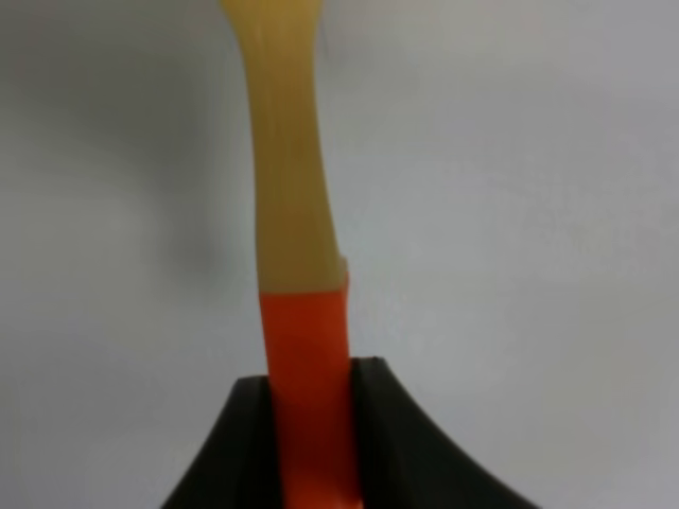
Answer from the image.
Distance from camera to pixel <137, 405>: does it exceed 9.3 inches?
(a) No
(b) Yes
(a) No
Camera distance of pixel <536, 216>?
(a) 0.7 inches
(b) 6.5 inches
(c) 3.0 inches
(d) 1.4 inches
(b) 6.5 inches
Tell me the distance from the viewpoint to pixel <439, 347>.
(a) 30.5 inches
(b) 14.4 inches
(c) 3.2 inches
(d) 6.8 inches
(d) 6.8 inches
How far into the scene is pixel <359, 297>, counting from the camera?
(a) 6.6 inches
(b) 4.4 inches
(a) 6.6 inches
